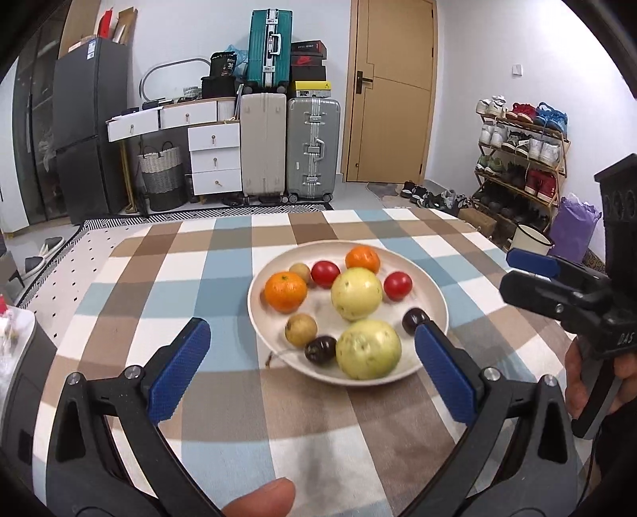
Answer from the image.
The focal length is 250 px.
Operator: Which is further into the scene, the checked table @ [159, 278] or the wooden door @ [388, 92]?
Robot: The wooden door
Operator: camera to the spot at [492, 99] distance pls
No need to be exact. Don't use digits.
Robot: One hundred twenty-four centimetres
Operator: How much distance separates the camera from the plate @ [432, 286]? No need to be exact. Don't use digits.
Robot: Twenty-eight centimetres
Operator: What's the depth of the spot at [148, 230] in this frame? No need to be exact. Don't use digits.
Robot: Forty-two centimetres
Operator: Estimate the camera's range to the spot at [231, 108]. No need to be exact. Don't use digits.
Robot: One hundred sixty-five centimetres
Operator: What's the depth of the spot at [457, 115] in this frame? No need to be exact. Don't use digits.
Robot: Two hundred thirteen centimetres
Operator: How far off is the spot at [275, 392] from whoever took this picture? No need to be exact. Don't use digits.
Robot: Nineteen centimetres
